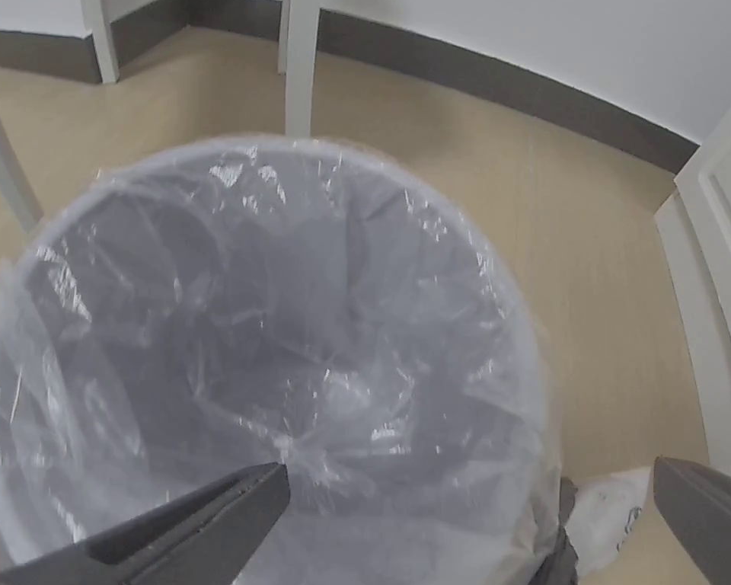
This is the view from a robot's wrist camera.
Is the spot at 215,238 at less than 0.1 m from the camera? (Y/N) N
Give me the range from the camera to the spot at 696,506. Its depth is about 5.7 cm.
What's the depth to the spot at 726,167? I'd estimate 40.1 cm.
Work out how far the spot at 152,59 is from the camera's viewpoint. About 69.2 cm.
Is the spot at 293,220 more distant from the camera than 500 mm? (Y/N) N
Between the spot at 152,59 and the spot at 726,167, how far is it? Estimated: 104.0 cm.
